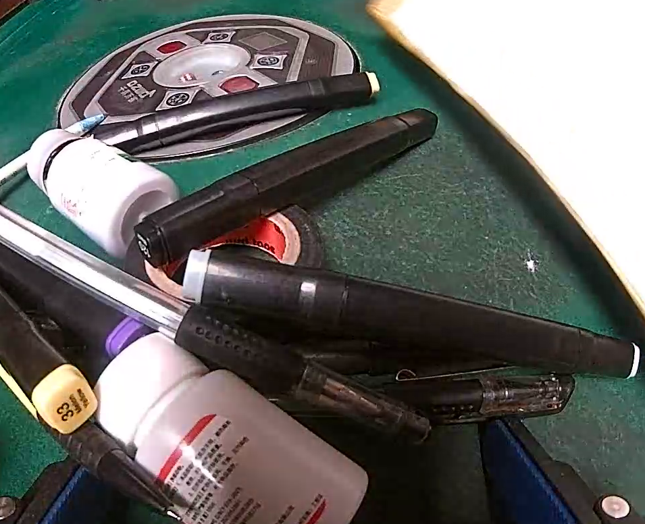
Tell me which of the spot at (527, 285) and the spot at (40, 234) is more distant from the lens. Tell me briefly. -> the spot at (527, 285)
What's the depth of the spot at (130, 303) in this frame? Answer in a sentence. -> The spot at (130, 303) sits about 9.8 centimeters away.
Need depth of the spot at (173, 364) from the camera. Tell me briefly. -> 8.4 centimeters, roughly.
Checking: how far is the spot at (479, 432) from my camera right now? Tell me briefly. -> Around 11.0 centimeters.
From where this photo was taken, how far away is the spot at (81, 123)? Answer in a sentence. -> It's roughly 20.3 centimeters from the lens.
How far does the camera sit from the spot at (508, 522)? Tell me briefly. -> Roughly 9.3 centimeters from the viewpoint.
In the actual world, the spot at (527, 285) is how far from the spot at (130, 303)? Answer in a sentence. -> It's about 13.4 centimeters.
